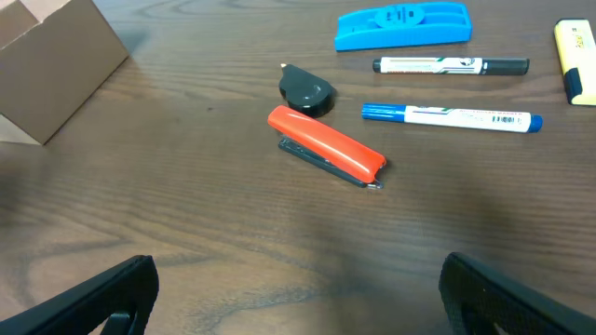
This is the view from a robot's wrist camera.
Query: Fingertips: closer than 200 mm to the yellow highlighter?
(A) Yes
(B) No
Result: (B) No
Query: How far must I push the gripper forward so the fingertips line up with the blue marker near (491, 120)?
(A) 163 mm
(B) 466 mm
(C) 276 mm
(D) 788 mm
Result: (A) 163 mm
Query: What's the lateral misalignment of the box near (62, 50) relative to the jaws?
(A) 293 mm left
(B) 293 mm right
Result: (A) 293 mm left
Query: Distance and direction, both horizontal and vertical, from the gripper's aim to the blue marker near (491, 120)?
(A) 156 mm left, 5 mm up
(B) 156 mm right, 5 mm up
Result: (B) 156 mm right, 5 mm up
Query: What's the depth to the box?
(A) 232 mm
(B) 602 mm
(C) 373 mm
Result: (C) 373 mm
